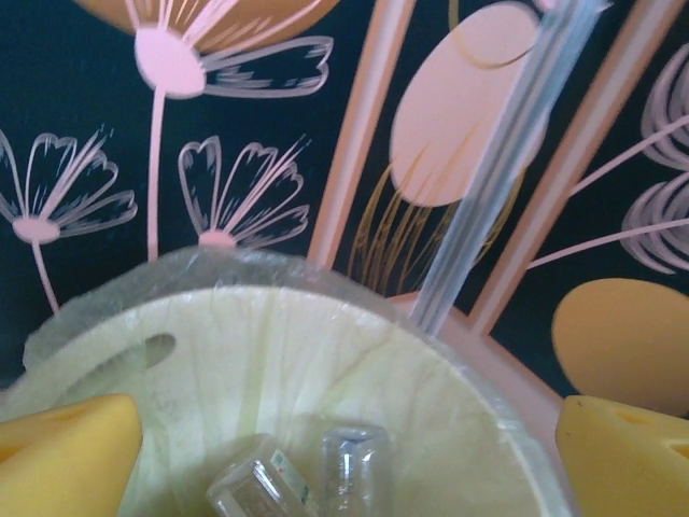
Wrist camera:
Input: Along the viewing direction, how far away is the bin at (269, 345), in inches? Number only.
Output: 12.7
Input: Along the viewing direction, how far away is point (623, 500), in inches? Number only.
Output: 2.9
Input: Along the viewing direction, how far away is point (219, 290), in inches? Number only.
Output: 11.3
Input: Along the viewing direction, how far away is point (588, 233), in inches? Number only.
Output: 20.9
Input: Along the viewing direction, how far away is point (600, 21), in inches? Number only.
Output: 19.2
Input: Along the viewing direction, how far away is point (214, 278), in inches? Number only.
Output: 11.3
